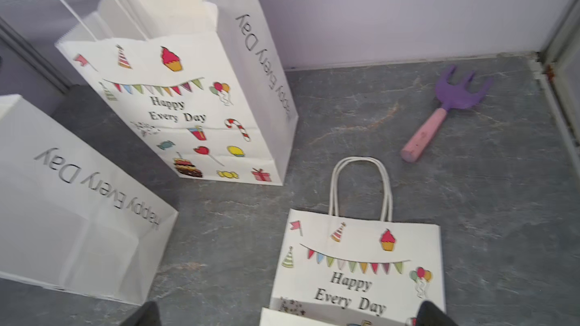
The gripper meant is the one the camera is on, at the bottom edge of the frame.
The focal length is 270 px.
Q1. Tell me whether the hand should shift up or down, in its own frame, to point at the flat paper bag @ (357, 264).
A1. Down

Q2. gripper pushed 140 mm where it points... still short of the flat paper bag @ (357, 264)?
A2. Yes

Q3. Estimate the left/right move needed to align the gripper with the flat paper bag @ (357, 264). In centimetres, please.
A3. Right by 9.6 cm

